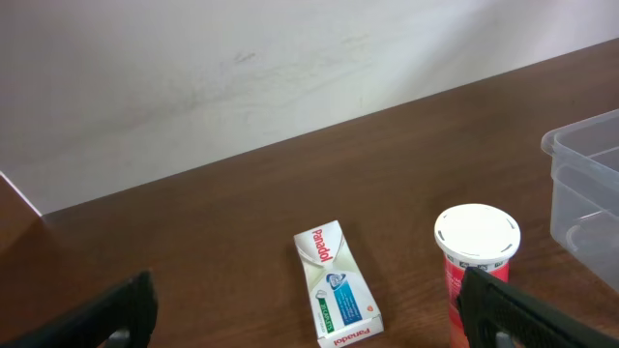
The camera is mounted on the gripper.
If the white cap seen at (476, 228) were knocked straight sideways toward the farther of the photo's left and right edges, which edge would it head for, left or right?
left
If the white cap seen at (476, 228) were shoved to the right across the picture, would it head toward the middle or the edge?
the edge
